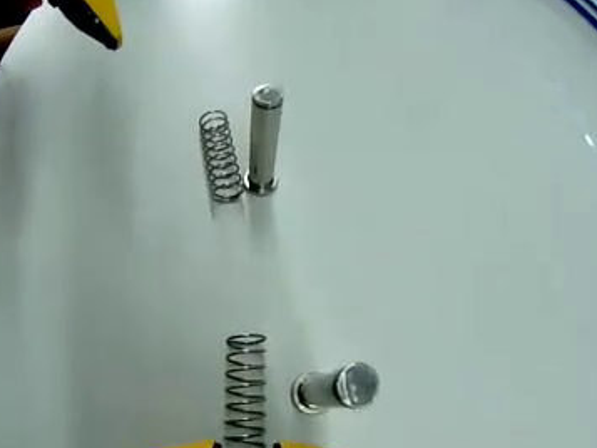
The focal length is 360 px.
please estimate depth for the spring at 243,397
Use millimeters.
121 mm.
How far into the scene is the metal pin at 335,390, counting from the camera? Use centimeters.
7.8 cm.
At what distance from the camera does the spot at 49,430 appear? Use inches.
3.9 in.
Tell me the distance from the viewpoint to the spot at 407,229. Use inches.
6.8 in.
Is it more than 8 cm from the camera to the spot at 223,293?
Yes.
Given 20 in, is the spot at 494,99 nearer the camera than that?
Yes.
